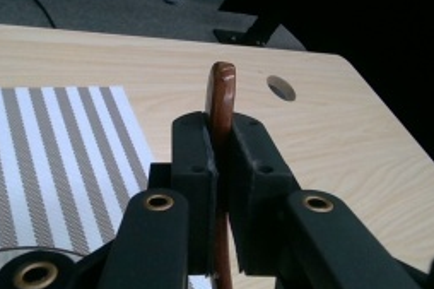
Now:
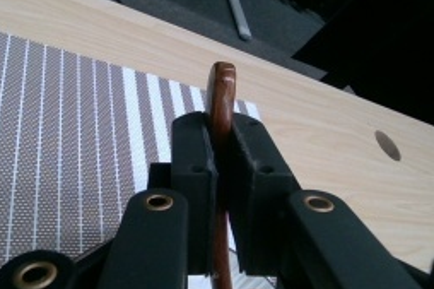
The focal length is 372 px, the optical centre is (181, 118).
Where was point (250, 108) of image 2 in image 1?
[116, 92]
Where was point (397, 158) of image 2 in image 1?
[291, 98]
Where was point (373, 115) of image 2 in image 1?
[266, 61]
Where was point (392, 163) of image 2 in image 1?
[285, 105]
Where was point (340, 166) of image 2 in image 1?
hidden
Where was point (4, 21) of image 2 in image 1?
out of view
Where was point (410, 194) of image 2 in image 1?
[305, 130]
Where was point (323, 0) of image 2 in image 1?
out of view
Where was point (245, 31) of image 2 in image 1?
out of view
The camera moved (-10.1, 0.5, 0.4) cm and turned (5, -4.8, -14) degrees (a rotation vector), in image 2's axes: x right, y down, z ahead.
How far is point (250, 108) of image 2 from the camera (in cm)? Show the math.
Match in image 1: (116, 92)
Lens distortion: small
With the camera's turn undone = (116, 92) rotated by (-5, 4.8, 14) degrees = (152, 113)
Parallax in x = 152 − 250 = -98 px
Pixels from centre = 152 − 181 = -29 px
Depth = (focal length × move right − pixels from centre × move ahead) / parallax = (372 × (-10.1) − (-29) × 0.4) / (-98) = (-3757.2 − (-11.6)) / (-98) = -3745.6 / (-98) = 38.2 cm
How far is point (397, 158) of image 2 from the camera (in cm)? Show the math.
Match in image 1: (291, 98)
Lens distortion: small
With the camera's turn undone = (291, 98) rotated by (-5, 4.8, 14) degrees = (323, 162)
Parallax in x = 323 − 397 = -74 px
Pixels from centre = 323 − 181 = 142 px
Depth = (focal length × move right − pixels from centre × move ahead) / parallax = (372 × (-10.1) − 142 × 0.4) / (-74) = (-3757.2 − 56.8) / (-74) = -3814 / (-74) = 51.5 cm
